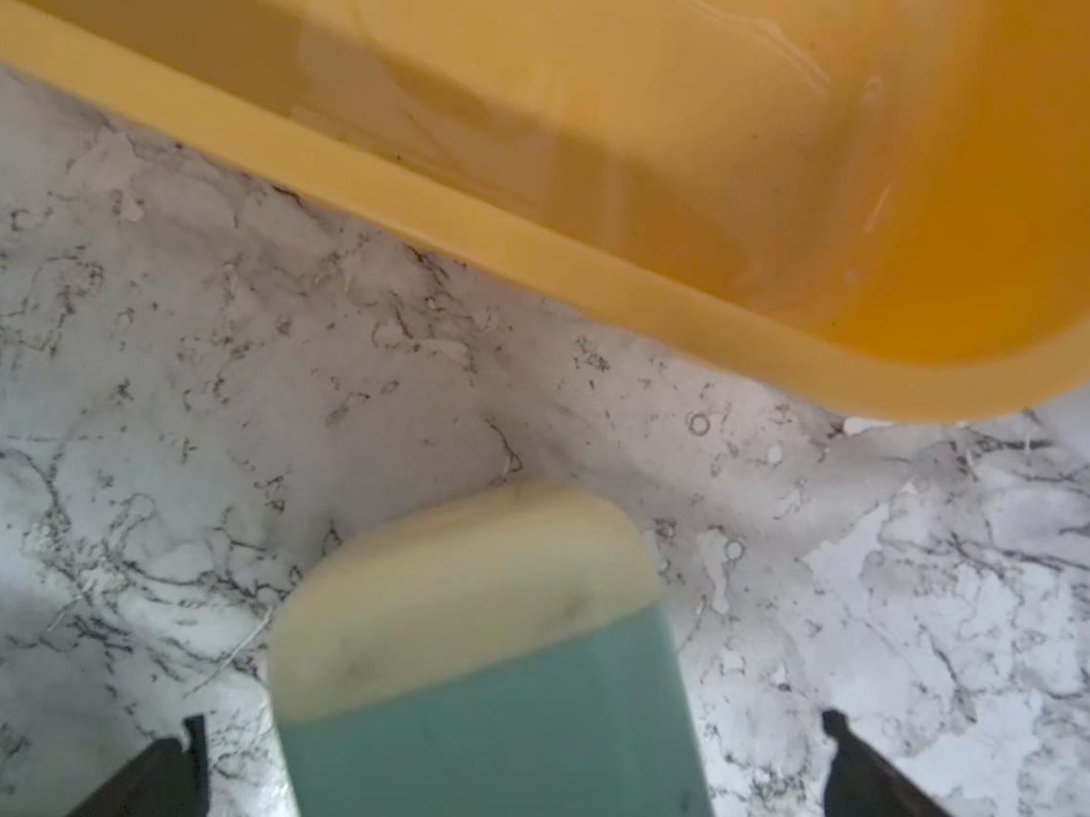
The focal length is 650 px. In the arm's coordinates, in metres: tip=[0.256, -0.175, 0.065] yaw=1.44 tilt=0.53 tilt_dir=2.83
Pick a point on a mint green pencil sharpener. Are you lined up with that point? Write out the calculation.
Mint green pencil sharpener: at (478, 695)
Spot straight below the gripper: (496, 769)
Offset right in the picture ≈ -0.004 m
Offset up in the picture ≈ 0.017 m
Picture right, in the arm's axes = (cos(yaw), sin(yaw)) = (cos(1.44), sin(1.44)) = (0.130, 0.991)
Picture up, in the arm's axes = (-sin(yaw), cos(yaw)) = (-0.991, 0.130)
Move = offset right × picture right + offset up × picture up = -0.004 × (0.130, 0.991) + 0.017 × (-0.991, 0.130) = (-0.017, -0.002) m
Target = tip + move = (0.256, -0.175) + (-0.017, -0.002) = (0.239, -0.177) m
Distance to move = √((-0.017)² + (-0.002)²) = 0.017 m
Lined up (within 0.02 m)? 0.017 < 0.02, so yes
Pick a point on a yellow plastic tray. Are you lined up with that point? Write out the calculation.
Yellow plastic tray: at (819, 87)
Spot straight below the gripper: (496, 769)
Offset right in the picture ≈ 0.090 m
Offset up in the picture ≈ 0.129 m
Picture right, in the arm's axes = (cos(yaw), sin(yaw)) = (cos(1.44), sin(1.44)) = (0.130, 0.991)
Picture up, in the arm's axes = (-sin(yaw), cos(yaw)) = (-0.991, 0.130)
Move = offset right × picture right + offset up × picture up = 0.090 × (0.130, 0.991) + 0.129 × (-0.991, 0.130) = (-0.116, 0.106) m
Target = tip + move = (0.256, -0.175) + (-0.116, 0.106) = (0.140, -0.069) m
Distance to move = √((-0.116)² + 0.106²) = 0.157 m
Lined up (within 0.02 m)? 0.157 ≥ 0.02, so no
